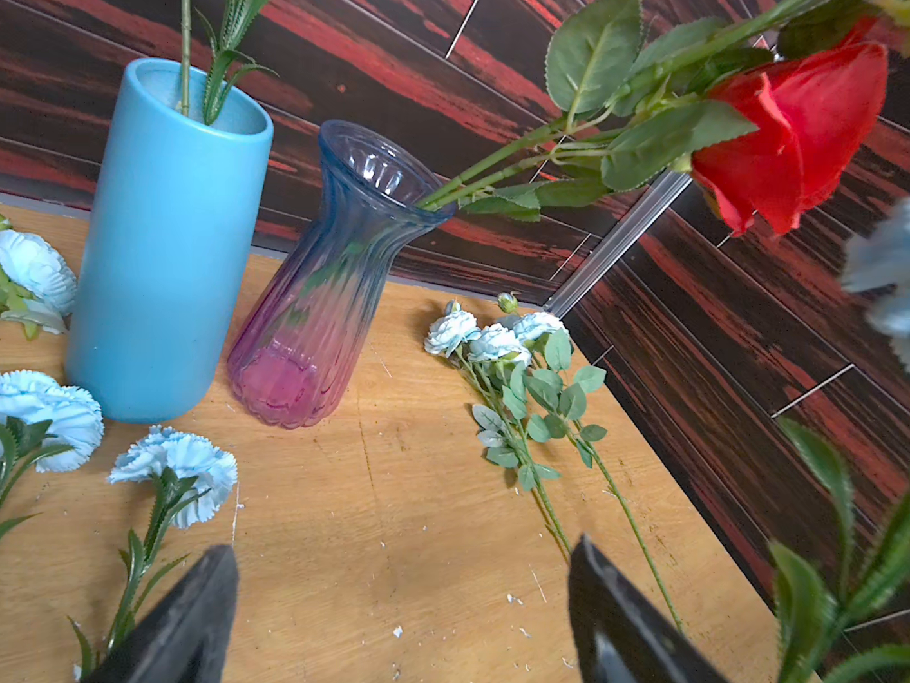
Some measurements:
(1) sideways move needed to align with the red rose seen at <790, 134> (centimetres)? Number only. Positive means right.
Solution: 14.0
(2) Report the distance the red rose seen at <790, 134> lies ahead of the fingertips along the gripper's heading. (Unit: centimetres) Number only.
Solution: 10.1
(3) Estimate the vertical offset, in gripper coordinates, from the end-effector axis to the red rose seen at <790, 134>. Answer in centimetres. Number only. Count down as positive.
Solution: -7.3
